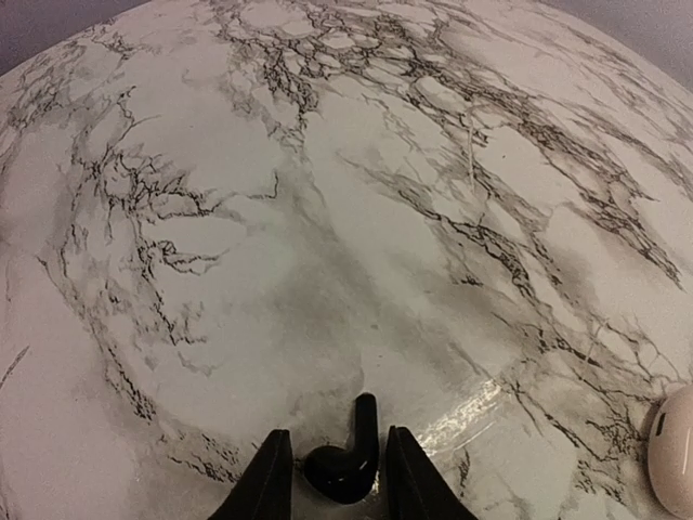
- Along the viewing direction, how far away is the marble table at (325, 217), in mm? A rough figure will do. Spell it out.
- one hundred forty-three millimetres
- In the actual world, the point at (618, 482) is how far from the marble table at (325, 217), in mm? A rough figure will do. Spell it out.
- one hundred forty-six millimetres
- The point at (544, 98) is further than the point at (267, 327) by how much, in mm? A rough figure will do. Spell it out.
- eighty-three millimetres
